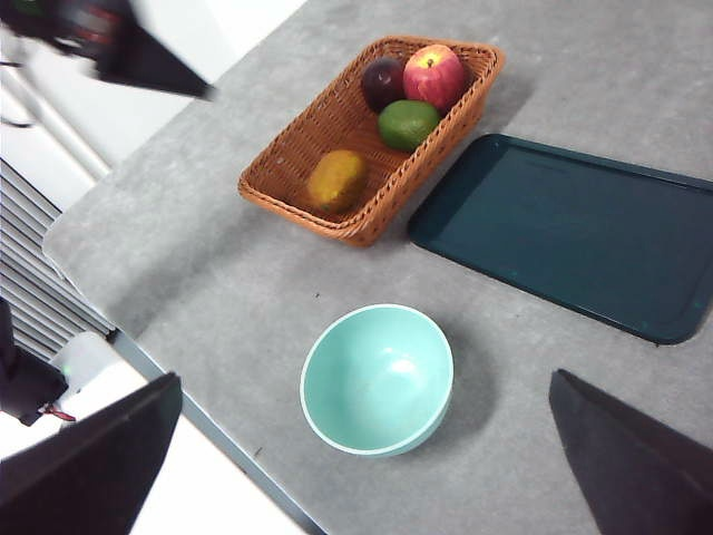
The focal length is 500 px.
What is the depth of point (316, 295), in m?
0.514
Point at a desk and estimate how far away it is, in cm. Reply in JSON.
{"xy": [201, 280], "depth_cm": 58.1}
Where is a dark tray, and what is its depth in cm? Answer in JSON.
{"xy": [579, 234], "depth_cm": 45.0}
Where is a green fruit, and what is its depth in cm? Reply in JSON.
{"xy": [409, 122], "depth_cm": 53.2}
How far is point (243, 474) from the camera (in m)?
0.427
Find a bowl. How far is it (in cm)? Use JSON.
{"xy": [377, 380], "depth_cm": 42.9}
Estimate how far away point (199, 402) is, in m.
0.481
